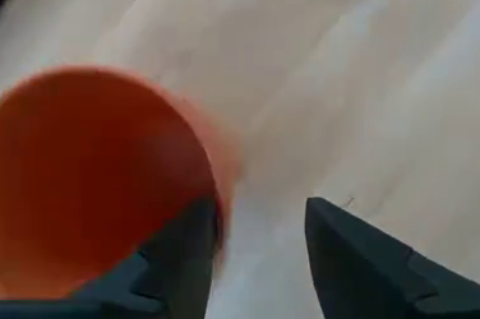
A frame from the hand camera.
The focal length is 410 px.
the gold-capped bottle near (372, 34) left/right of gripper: Gold-capped bottle not visible
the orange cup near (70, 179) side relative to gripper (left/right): Left
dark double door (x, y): No dark double door in this image
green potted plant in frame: 0
